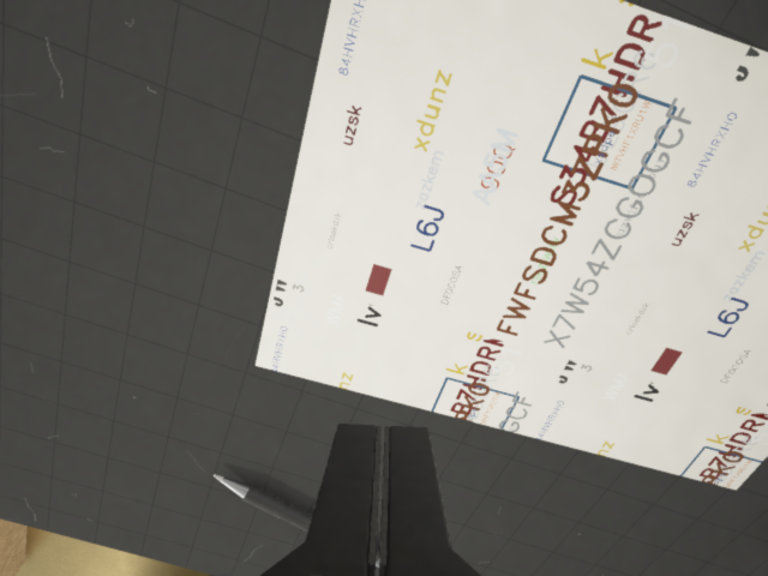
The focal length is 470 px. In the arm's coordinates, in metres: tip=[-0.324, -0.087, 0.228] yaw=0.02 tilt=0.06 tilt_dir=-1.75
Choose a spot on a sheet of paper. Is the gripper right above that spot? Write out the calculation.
Sheet of paper: pixel (537, 227)
Where the gripper would land: (394, 239)
Error right in the image ≈ 0.065 m
Error up in the image ≈ 0.009 m
Image right, in the arm's axes = (cos(yaw), sin(yaw)) = (cos(0.02), sin(0.02)) = (1.000, 0.020)
Image up, in the arm's axes = (-sin(yaw), cos(yaw)) = (-0.020, 1.000)
Move = error right × image right + error up × image up = 0.065 × (1.000, 0.020) + 0.009 × (-0.020, 1.000) = (0.065, 0.010) m
New position = tip + move = (-0.324, -0.087) + (0.065, 0.010) = (-0.259, -0.077) m
Length of the move = √(0.065² + 0.010²) = 0.066 m
Lined up (within 0.02 m)? 0.066 ≥ 0.02, so no
